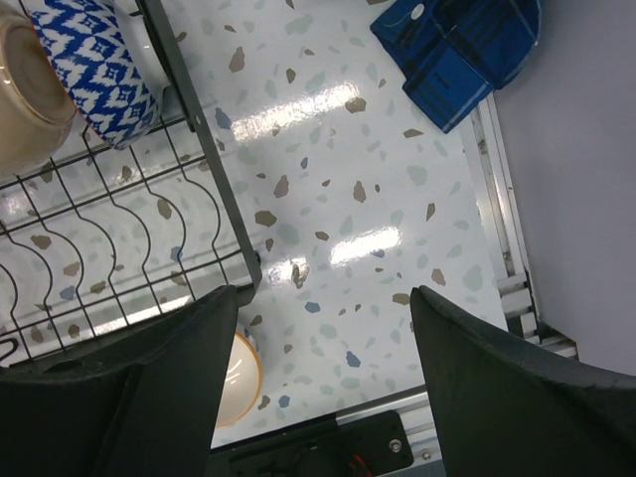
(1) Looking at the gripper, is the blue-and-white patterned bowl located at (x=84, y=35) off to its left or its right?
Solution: left
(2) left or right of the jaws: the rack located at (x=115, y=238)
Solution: left
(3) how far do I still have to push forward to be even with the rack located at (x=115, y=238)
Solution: 167 millimetres
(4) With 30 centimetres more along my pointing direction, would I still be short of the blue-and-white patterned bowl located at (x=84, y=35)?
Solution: no
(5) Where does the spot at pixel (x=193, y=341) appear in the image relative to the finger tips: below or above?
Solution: below
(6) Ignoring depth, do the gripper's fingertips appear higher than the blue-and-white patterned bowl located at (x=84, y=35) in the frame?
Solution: no
